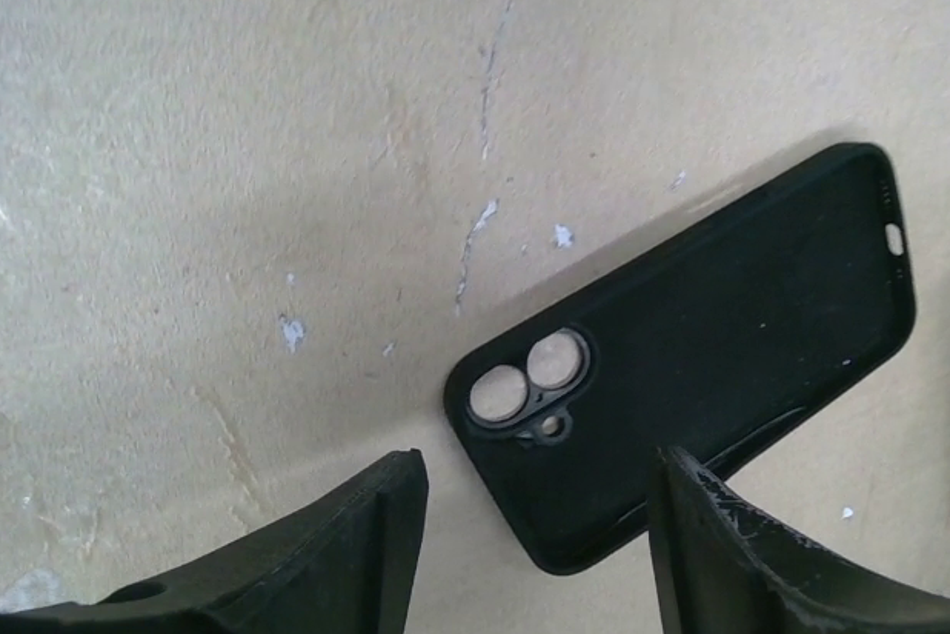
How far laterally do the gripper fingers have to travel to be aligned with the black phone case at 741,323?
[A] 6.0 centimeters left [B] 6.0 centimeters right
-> B
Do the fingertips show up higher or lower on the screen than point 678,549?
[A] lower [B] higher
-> B
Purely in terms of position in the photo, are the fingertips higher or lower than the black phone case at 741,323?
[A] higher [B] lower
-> B
